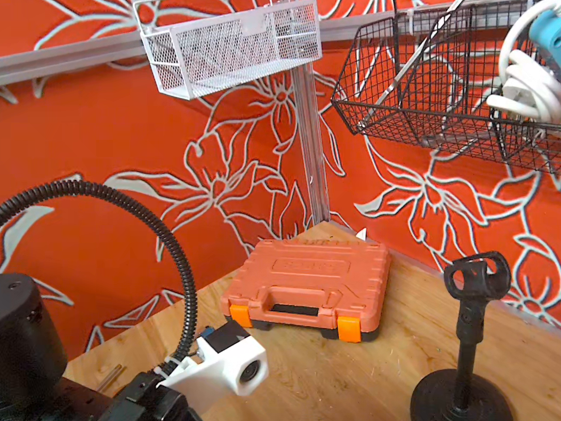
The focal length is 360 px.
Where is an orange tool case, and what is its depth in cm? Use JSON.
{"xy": [315, 285], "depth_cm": 59.7}
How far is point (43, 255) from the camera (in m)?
0.601
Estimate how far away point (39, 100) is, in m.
0.535
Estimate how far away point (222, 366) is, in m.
0.266
